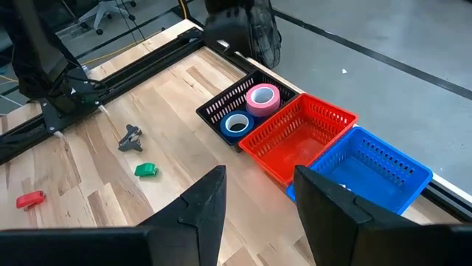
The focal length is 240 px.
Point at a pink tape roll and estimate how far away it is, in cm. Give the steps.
Pixel: (262, 95)
Edge pixels: (246, 100), (279, 100)
Span in pixels = 279 − 246 = 33 px
Actual span ≈ 6.0 cm
Depth = focal length × actual span ÷ span in pixels = 240 × 6.0 ÷ 33 = 43.6 cm
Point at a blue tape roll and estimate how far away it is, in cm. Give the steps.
Pixel: (238, 117)
Edge pixels: (220, 124), (253, 124)
Span in pixels = 253 − 220 = 33 px
Actual span ≈ 6.0 cm
Depth = focal length × actual span ÷ span in pixels = 240 × 6.0 ÷ 33 = 43.6 cm
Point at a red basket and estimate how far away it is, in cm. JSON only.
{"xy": [297, 134], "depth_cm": 43.3}
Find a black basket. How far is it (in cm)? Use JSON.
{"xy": [228, 102], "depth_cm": 47.5}
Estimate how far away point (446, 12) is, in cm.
193.0
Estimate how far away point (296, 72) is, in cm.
179.7
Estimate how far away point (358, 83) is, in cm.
163.3
